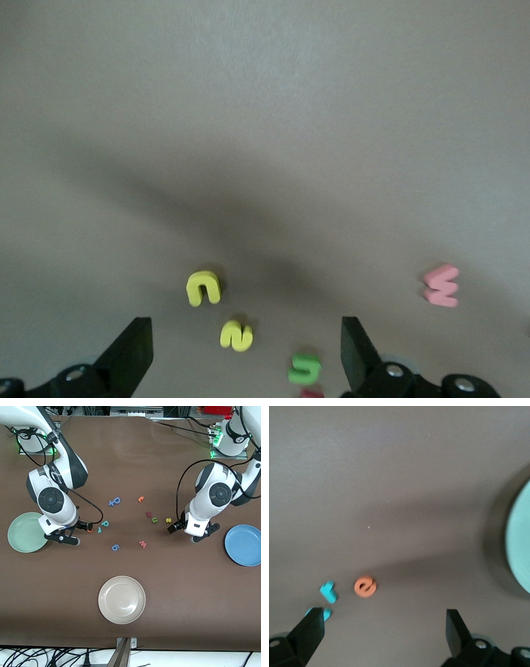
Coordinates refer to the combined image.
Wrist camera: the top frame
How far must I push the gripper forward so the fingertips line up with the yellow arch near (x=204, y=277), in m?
0.072 meters
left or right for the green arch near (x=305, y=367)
right
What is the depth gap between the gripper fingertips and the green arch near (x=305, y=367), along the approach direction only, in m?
0.093 meters
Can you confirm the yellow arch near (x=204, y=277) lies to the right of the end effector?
no
